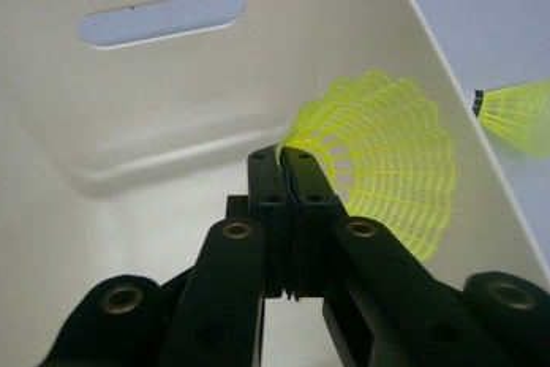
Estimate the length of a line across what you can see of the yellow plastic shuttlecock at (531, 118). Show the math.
Physical size: about 5.8 cm
Endpoints: (526, 84), (538, 157)
Size in the image = sqrt((538 - 526)^2 + (157 - 84)^2) = 74 px
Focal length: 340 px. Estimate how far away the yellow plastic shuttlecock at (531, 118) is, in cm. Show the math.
Depth = focal length * physical size / size in the image = 340 * 5.8 / 74 = 26.6 cm
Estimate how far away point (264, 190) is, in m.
0.096
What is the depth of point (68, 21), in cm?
15.4
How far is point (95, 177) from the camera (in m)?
0.240
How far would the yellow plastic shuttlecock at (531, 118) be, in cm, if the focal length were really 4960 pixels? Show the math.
Depth = focal length * physical size / size in the image = 4960 * 5.8 / 74 = 388.8 cm
